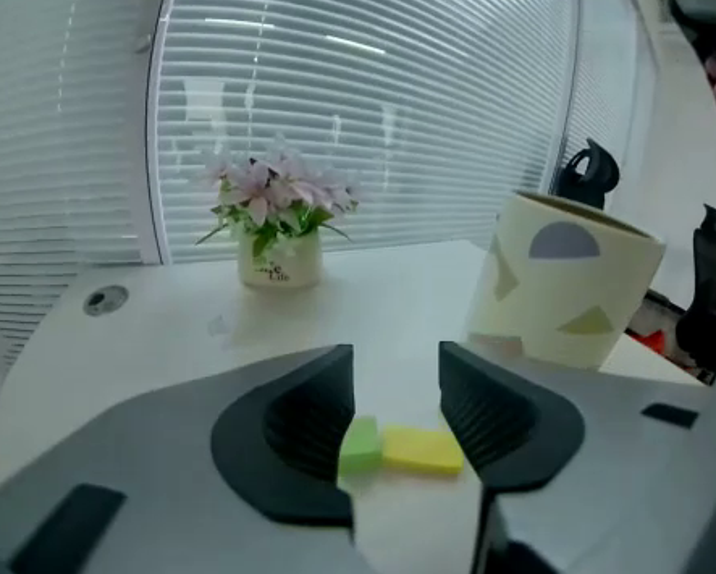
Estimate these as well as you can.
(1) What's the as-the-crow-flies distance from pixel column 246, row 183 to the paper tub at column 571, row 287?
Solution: 12.8 in.
